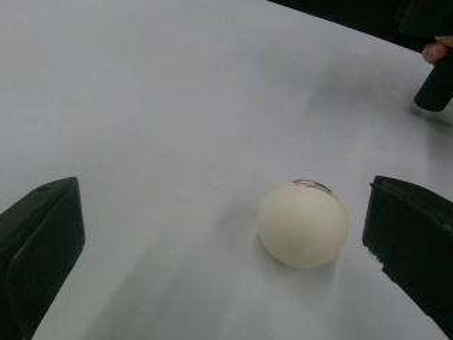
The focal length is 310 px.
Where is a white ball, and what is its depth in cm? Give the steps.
Location: (302, 233)
Endpoints: (303, 180), (303, 267)
Span in the image = 267 - 180 = 87 px
Real span ≈ 3.8 cm
Distance from the camera = focal length × real span / span in the image = 310 × 3.8 / 87 = 13.5 cm
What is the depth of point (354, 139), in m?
0.233
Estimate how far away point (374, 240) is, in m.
0.085
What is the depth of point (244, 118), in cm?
23.1
